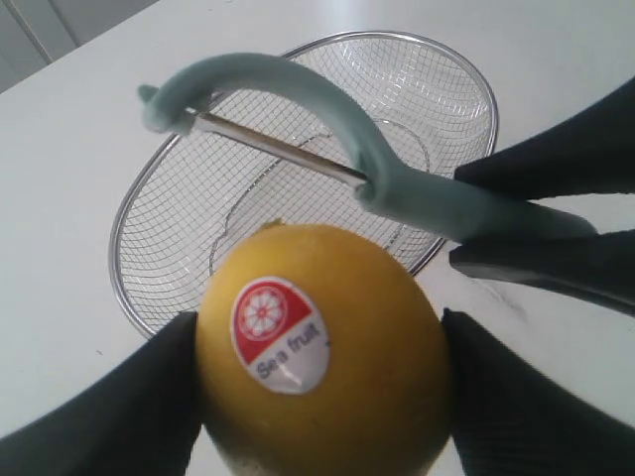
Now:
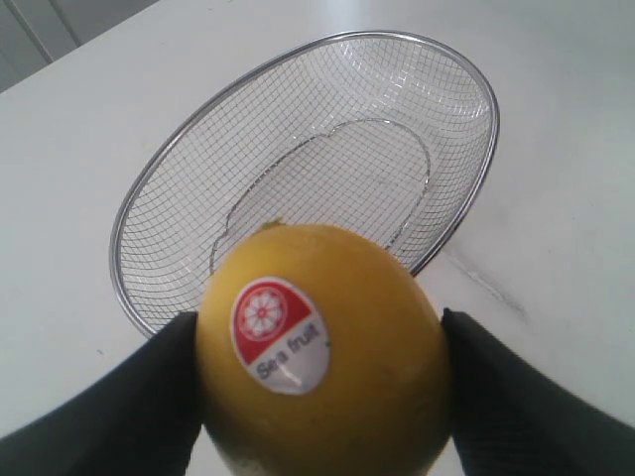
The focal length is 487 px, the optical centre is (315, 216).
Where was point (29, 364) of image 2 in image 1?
[28, 365]
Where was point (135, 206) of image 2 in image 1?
[134, 207]
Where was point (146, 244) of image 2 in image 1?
[145, 244]
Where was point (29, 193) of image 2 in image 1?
[28, 194]
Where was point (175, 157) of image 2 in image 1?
[174, 157]
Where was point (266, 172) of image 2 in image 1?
[265, 172]
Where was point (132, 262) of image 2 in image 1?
[131, 262]
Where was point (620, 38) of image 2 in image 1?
[619, 37]
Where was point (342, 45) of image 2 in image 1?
[342, 45]
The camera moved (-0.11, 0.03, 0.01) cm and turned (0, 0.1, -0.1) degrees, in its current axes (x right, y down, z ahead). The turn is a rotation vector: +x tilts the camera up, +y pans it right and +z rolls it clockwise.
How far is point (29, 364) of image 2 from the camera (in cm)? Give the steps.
Same point in image 1: (28, 365)
Lens distortion: small
Without the rotation = (28, 365) rotated by (0, -0.1, 0.1) degrees = (27, 365)
Shift in x = 27 - 29 = -2 px, too small to triangulate
Estimated depth ≈ 35.5 cm
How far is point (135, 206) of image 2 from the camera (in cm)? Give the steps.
Same point in image 1: (134, 207)
Lens distortion: small
Without the rotation = (134, 207) rotated by (0, -0.1, 0.1) degrees = (133, 207)
Shift in x = 133 - 135 = -2 px, too small to triangulate
Estimated depth ≈ 41.8 cm
